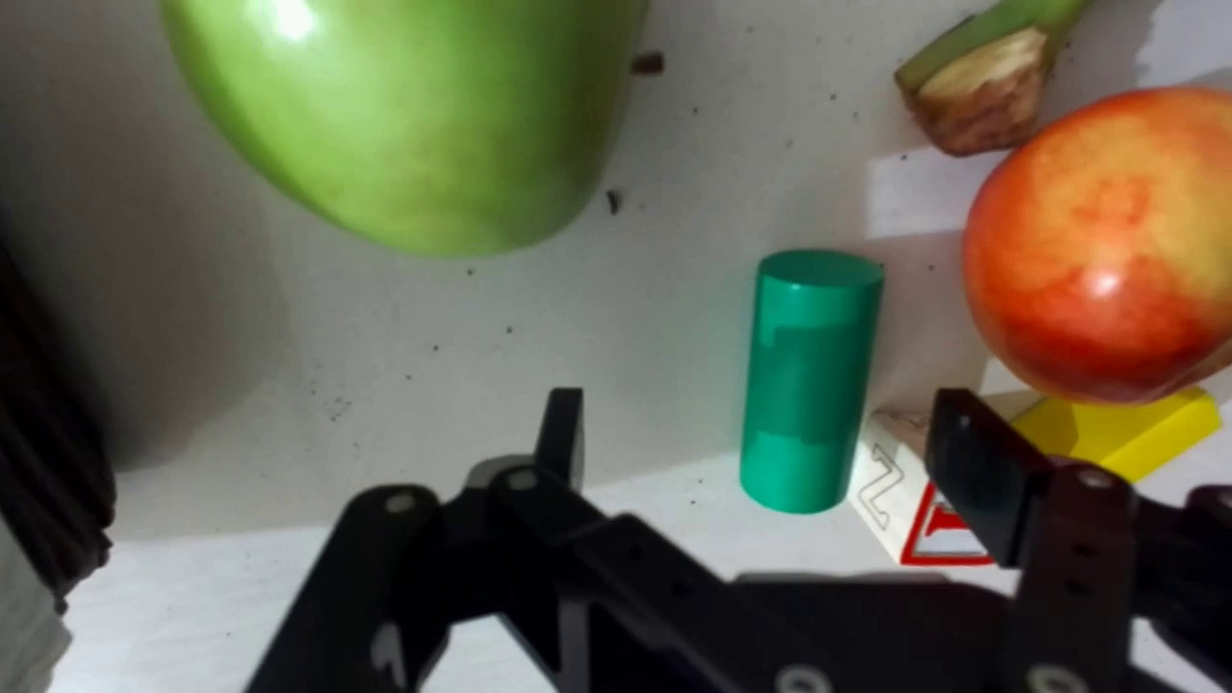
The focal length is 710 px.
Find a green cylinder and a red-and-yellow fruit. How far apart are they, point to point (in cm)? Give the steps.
Green cylinder: at (808, 385), depth ≈ 16.6 cm
Red-and-yellow fruit: at (1107, 250), depth ≈ 13.0 cm
Gap in the image plane ≈ 5.2 cm
Depth gap = 16.6 - 13.0 = 3.6 cm
Total distance = √(gap in the image plane² + depth gap²) = √(5.2² + 3.6²) = 6.3 cm
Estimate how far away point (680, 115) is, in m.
0.16
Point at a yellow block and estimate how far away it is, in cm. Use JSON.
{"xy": [1121, 433], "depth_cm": 19.1}
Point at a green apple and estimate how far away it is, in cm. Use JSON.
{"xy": [414, 115], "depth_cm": 10.0}
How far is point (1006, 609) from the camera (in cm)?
8.2
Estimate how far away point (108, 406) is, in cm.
16.4
